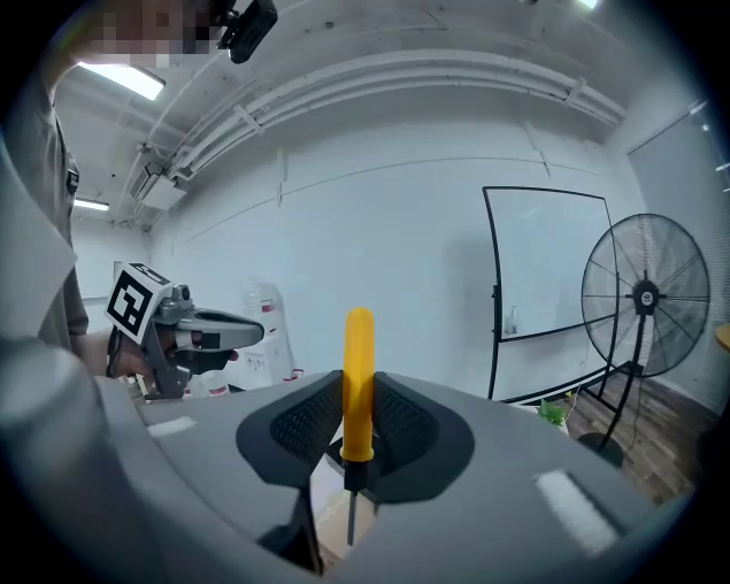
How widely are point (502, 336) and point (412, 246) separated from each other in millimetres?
756

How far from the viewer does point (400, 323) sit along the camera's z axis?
3.793 ft

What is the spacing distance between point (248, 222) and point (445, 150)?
1.755m

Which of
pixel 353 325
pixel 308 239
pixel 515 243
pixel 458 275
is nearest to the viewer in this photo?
pixel 353 325

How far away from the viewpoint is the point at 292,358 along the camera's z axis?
4.425 feet

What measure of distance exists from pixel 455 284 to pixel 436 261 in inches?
7.83

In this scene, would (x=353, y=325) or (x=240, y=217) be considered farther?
(x=240, y=217)

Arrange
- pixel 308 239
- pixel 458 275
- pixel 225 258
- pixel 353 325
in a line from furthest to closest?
1. pixel 225 258
2. pixel 308 239
3. pixel 458 275
4. pixel 353 325

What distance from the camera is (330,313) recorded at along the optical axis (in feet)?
4.091

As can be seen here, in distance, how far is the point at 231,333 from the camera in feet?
0.587

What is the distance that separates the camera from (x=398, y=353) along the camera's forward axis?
1174mm

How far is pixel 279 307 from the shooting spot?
1.296m

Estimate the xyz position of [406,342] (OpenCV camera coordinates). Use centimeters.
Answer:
(28.6, 34.7, 115.7)

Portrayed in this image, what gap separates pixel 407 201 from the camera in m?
1.077

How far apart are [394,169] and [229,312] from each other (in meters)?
1.970

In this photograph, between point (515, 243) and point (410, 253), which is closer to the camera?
point (515, 243)

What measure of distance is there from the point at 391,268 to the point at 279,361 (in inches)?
42.90

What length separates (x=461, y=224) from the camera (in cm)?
101.5

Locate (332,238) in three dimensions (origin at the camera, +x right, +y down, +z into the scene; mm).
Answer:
(-232, -386, 1203)

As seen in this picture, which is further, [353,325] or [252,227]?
[252,227]

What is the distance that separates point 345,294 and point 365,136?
4.177 feet

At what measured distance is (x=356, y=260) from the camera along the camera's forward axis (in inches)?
46.48

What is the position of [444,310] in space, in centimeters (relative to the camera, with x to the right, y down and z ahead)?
(52.5, 12.7, 108.6)
